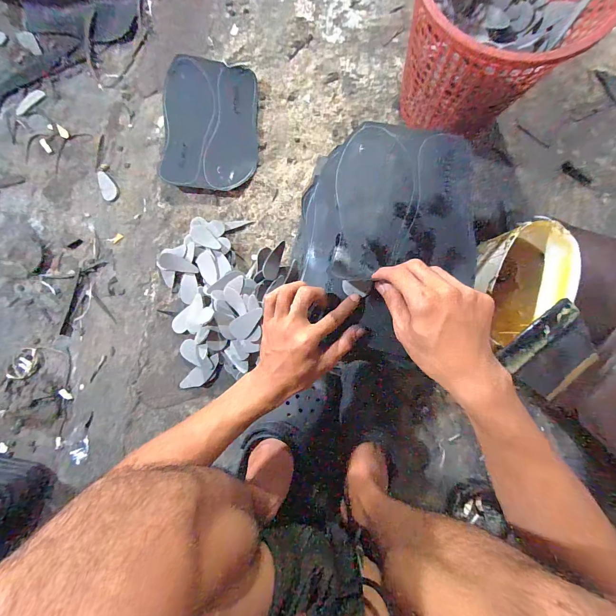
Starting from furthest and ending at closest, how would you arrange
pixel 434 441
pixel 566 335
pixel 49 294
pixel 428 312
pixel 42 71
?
1. pixel 42 71
2. pixel 49 294
3. pixel 434 441
4. pixel 566 335
5. pixel 428 312

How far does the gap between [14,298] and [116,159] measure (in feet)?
1.22

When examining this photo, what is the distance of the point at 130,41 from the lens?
0.71m

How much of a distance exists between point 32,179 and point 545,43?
3.291ft

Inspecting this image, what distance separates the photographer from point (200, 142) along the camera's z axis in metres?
0.62

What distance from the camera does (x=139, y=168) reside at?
649 mm

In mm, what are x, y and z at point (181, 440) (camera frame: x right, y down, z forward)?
(-134, 140, 326)

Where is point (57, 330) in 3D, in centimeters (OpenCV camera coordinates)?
(-52.2, 4.7, 64.0)

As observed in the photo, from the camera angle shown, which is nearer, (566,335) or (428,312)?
(428,312)

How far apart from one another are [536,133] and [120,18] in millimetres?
950

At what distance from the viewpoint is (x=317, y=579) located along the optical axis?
33.2 centimetres

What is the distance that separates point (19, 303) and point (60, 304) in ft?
0.34

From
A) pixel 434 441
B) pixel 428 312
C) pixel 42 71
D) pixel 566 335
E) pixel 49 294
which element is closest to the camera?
pixel 428 312

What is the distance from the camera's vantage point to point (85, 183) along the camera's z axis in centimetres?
68.8

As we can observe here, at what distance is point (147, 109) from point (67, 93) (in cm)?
21.9

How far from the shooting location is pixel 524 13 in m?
0.47

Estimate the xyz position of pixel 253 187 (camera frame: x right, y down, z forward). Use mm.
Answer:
(-111, -243, 618)

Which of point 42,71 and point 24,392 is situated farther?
point 42,71

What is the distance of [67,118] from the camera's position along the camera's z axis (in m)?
0.69

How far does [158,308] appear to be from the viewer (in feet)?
1.92

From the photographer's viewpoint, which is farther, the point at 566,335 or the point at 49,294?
the point at 49,294

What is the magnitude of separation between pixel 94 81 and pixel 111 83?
46 millimetres

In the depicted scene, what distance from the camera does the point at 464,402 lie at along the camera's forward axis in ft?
0.91
